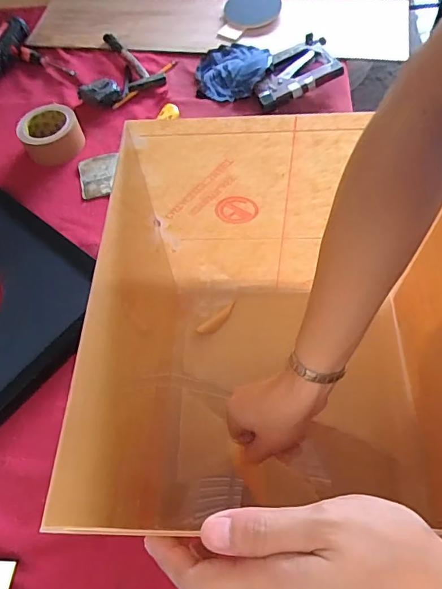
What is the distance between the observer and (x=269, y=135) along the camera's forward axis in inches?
15.27

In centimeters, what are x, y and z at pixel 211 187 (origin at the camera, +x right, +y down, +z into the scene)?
(-0.9, -10.7, 44.9)

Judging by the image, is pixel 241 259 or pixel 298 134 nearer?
pixel 298 134

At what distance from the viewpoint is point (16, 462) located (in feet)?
1.825

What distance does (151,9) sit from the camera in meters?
1.022

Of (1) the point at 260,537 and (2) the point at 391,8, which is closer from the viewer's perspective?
(1) the point at 260,537

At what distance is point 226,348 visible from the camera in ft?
1.943

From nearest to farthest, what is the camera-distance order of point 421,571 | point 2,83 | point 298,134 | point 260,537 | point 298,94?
point 421,571 → point 260,537 → point 298,134 → point 298,94 → point 2,83

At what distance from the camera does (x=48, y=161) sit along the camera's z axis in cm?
79.9

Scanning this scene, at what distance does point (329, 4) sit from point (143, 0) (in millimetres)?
426

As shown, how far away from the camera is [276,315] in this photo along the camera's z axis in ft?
2.012

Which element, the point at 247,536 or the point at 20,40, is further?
the point at 20,40

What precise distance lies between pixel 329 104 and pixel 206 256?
48.9cm

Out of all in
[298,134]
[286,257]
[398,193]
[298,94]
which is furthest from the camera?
[298,94]

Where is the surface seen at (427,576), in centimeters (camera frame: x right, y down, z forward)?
(8.9, 12.1, 19.2)

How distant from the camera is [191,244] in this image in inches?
21.20

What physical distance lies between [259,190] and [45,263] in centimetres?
37.0

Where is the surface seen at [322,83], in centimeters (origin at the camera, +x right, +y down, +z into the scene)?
(18.7, -39.0, 82.6)

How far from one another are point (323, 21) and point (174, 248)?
29.11 inches

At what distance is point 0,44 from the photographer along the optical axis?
92.0 cm

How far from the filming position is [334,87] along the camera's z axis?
84.0 centimetres

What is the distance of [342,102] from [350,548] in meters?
0.839

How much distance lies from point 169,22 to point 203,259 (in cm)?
71.9
